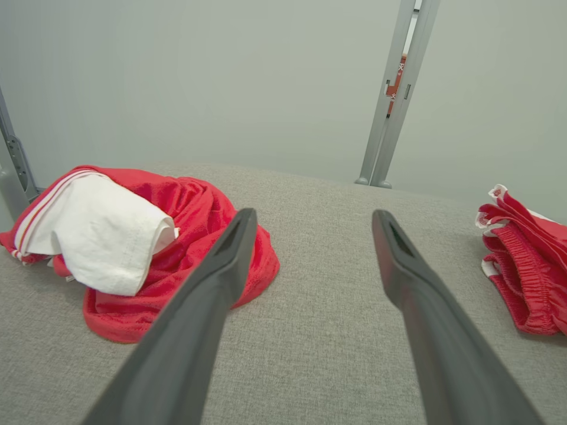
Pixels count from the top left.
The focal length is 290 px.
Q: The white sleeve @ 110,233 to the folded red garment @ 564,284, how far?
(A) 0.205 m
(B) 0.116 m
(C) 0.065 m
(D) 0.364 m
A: D
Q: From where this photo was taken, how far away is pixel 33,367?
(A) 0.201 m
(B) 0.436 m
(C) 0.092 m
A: A
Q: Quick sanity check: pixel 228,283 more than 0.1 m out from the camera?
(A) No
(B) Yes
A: A
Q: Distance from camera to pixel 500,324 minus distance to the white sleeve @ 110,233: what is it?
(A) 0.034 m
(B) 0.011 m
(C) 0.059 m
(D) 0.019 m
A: A
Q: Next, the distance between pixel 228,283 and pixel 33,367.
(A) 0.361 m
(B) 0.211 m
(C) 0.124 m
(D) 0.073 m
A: B
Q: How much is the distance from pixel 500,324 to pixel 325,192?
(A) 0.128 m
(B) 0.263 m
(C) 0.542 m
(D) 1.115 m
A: B
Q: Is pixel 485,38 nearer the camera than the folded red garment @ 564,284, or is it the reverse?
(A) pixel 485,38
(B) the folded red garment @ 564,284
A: B
